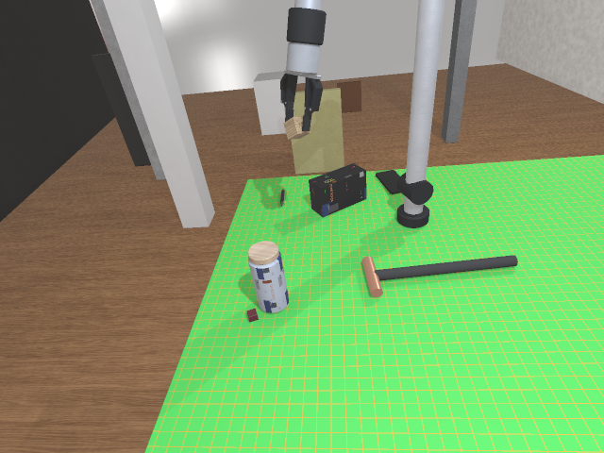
Between pixel [260, 303] and the box located at [338, 190], how much farther out is the latter?
1. 11 inches
2. 6 inches
1.
Find the distance between the jar located at [268, 276] and the camera.
1. 29 inches
2. 58 inches
1.
How do the block located at [294, 128] and pixel [341, 186] compare, which is closer to the camera?
1. pixel [341, 186]
2. the block located at [294, 128]
2.
is pixel [431, 15] behind the phone located at [389, 180] depth-wise
1. No
2. Yes
1.
What's the length of the vector from pixel [260, 303] to the block located at [294, 128]?
1. 15 inches
2. 24 inches
1.
Can you estimate how far the jar located at [268, 276] is from pixel [361, 199]?
1. 20 inches
2. 81 inches
3. 40 inches
1.
For pixel [361, 199] and pixel [595, 415], whose distance to the camera is larger?
1. pixel [595, 415]
2. pixel [361, 199]
2.
